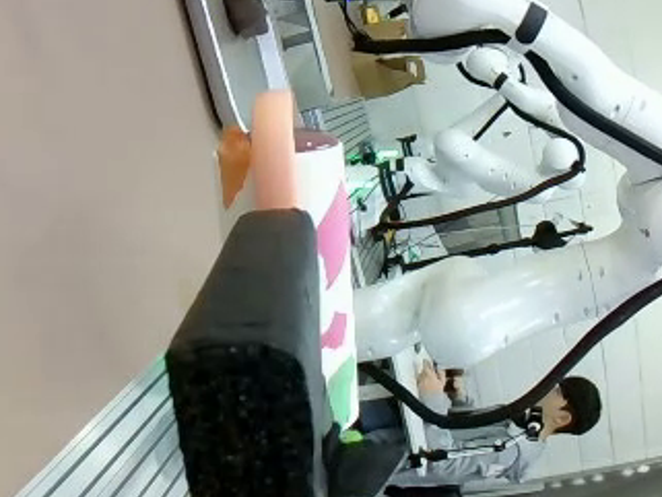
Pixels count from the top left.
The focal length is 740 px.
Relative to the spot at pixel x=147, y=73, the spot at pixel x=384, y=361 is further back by 51.3 cm.
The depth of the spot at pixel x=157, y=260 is 62.7 cm.
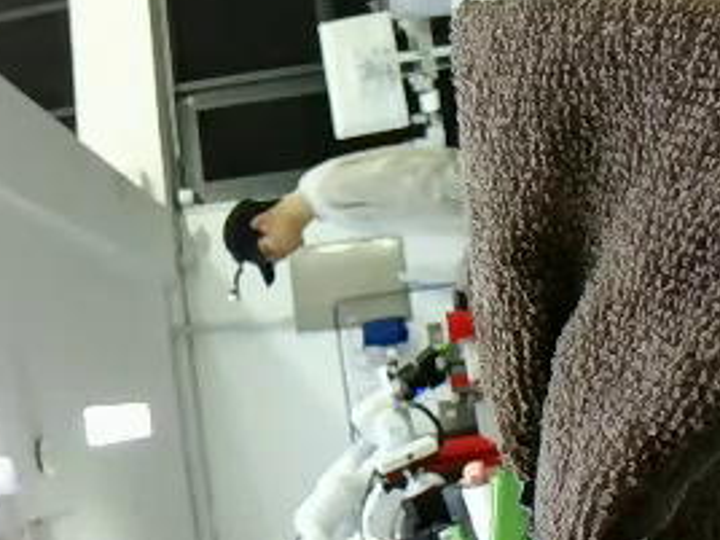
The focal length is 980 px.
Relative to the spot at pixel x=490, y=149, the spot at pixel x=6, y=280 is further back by 336.4 cm.
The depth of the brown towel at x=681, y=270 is 10.4 cm.
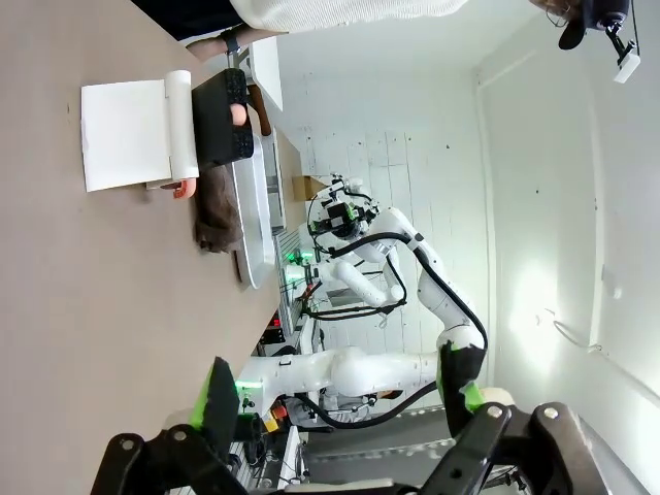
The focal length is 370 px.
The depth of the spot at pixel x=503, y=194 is 356.1 cm.
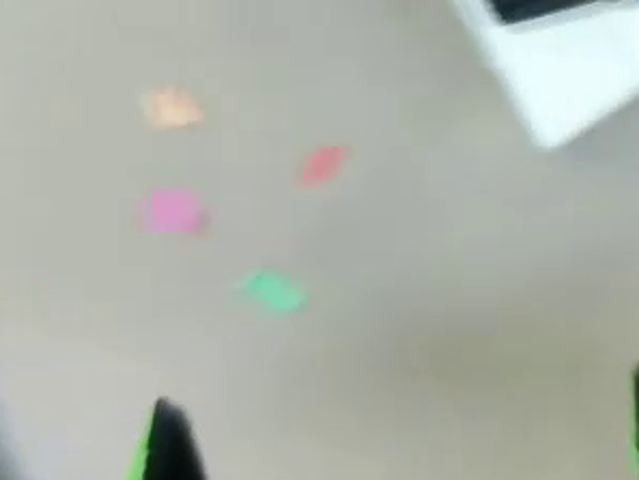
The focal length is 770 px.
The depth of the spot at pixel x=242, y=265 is 34.9 cm.
